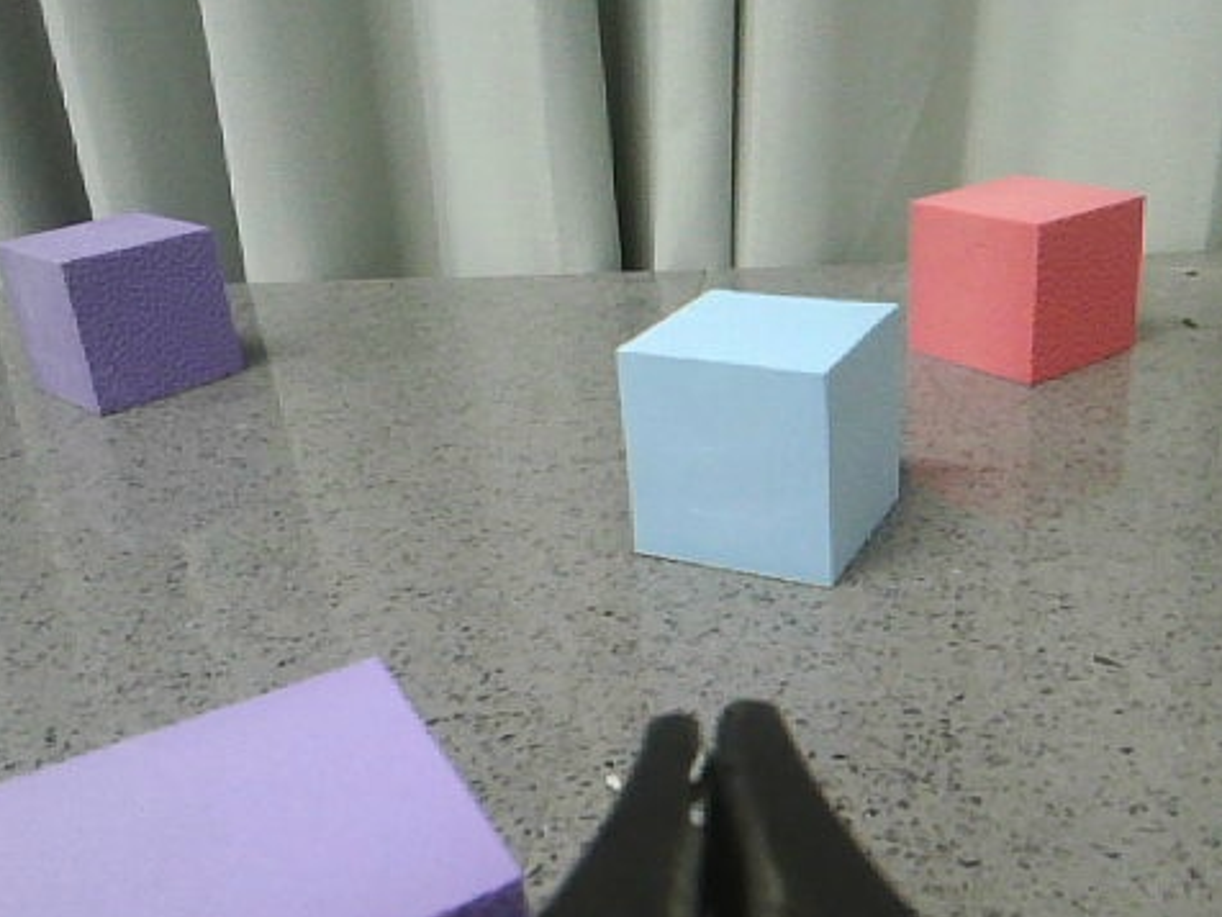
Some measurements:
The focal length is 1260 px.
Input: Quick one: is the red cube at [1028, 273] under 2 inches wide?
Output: No.
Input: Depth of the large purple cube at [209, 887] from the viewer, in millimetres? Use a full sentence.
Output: The distance between the lens and the large purple cube at [209, 887] is 155 millimetres.
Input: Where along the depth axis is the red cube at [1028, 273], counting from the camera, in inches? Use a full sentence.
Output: The distance from the camera to the red cube at [1028, 273] is 17.6 inches.
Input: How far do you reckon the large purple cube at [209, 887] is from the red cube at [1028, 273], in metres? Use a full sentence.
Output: The Euclidean distance from the large purple cube at [209, 887] to the red cube at [1028, 273] measures 0.359 metres.
